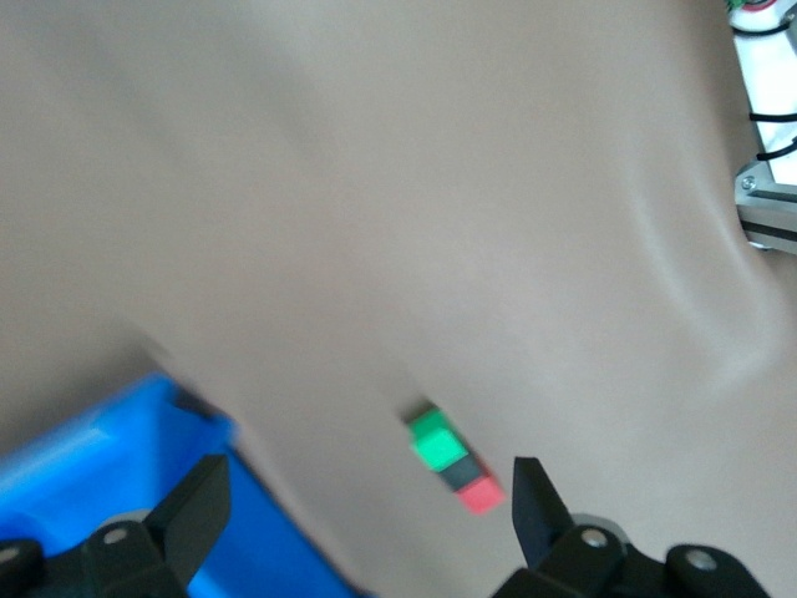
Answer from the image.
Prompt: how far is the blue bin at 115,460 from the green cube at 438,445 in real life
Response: 30.1 cm.

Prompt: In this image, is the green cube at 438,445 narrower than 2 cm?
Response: No.

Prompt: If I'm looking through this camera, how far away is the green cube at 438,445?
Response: 44.8 cm.

